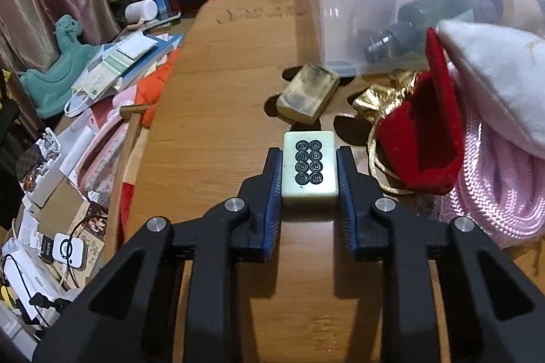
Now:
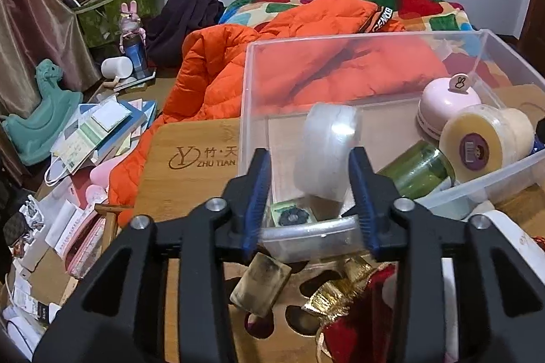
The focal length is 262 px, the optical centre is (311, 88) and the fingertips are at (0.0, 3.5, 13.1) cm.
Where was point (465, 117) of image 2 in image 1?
out of view
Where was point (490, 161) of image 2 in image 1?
[504, 13]
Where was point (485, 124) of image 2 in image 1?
out of view
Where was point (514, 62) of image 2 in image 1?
out of view
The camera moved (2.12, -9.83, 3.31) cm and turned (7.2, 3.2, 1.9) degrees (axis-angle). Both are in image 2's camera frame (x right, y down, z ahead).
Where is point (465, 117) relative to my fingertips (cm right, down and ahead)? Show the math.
Same point in image 1: out of view, so can't triangulate
Depth ≈ 16.3 cm
Right of the camera ≈ 10.9 cm
Down from the camera ≈ 2.1 cm
From the fingertips = (right, down, depth) - fingertips = (10.9, 2.1, 16.3) - (0.0, 3.5, 13.1) = (10.9, -1.4, 3.2) cm
Would the fingertips close on that exact spot? no
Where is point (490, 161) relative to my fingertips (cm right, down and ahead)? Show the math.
Same point in image 1: (504, 13)
Lens distortion: too large to triangulate
Depth ≈ 14.2 cm
Right of the camera ≈ 12.1 cm
Down from the camera ≈ 4.9 cm
From the fingertips = (right, down, depth) - fingertips = (12.1, 4.9, 14.2) - (0.0, 3.5, 13.1) = (12.1, 1.4, 1.1) cm
Would the fingertips close on that exact spot? no
